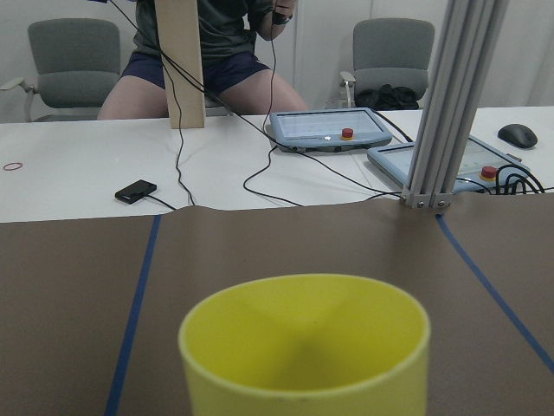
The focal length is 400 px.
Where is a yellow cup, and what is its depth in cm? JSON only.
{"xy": [299, 344], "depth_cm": 16.0}
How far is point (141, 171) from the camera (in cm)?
85.6
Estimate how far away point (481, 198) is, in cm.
62.3
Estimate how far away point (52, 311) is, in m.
0.425
